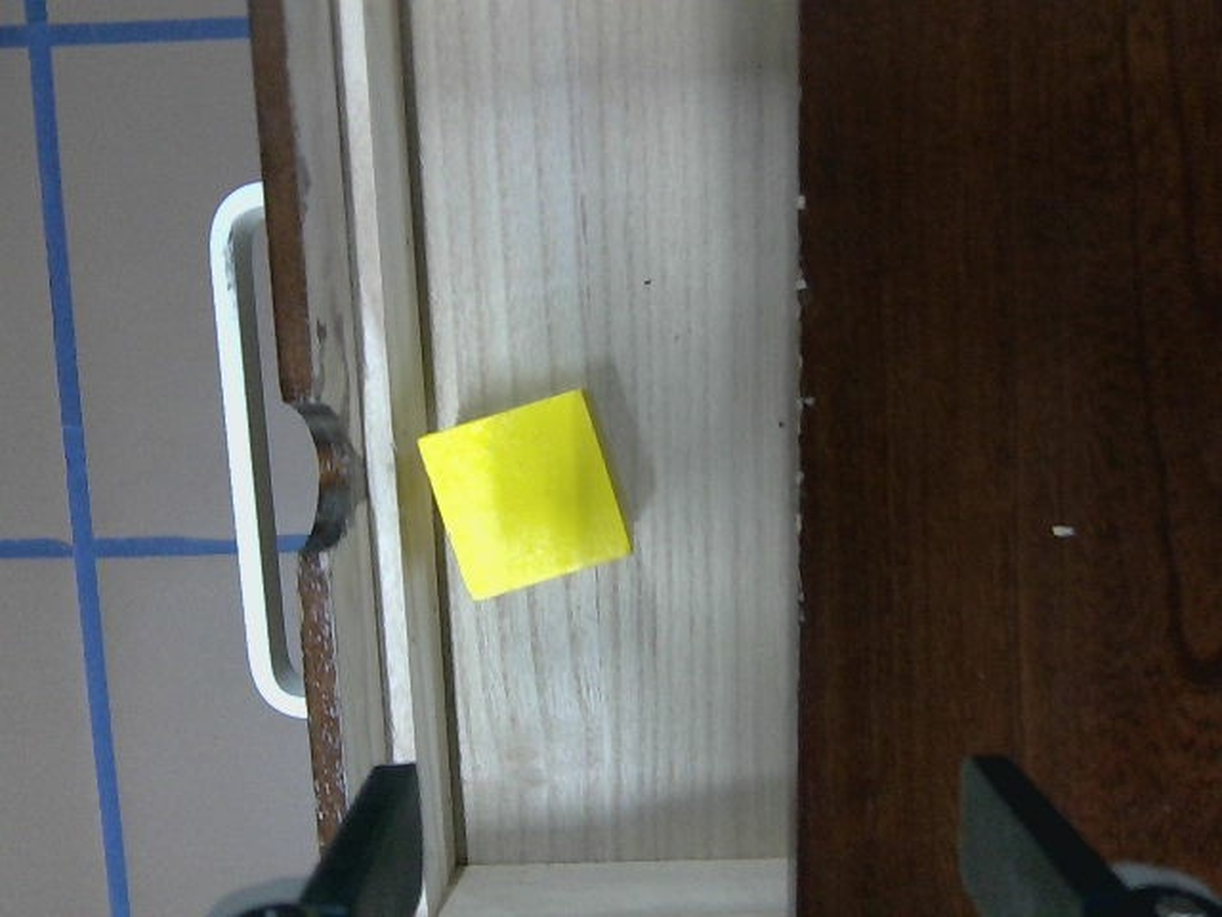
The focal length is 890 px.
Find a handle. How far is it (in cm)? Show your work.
Pixel: (239, 214)
Opposite edges: (233, 191), (276, 707)
Size in pixels = √((276 − 233)² + (707 − 191)²) = 518 px
Physical size ≈ 15.9 cm
Distance = focal length × physical size ÷ size in pixels = 890 × 15.9 ÷ 518 = 27.3 cm
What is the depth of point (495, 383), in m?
0.297
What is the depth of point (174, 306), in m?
0.420
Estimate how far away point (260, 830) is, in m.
0.448
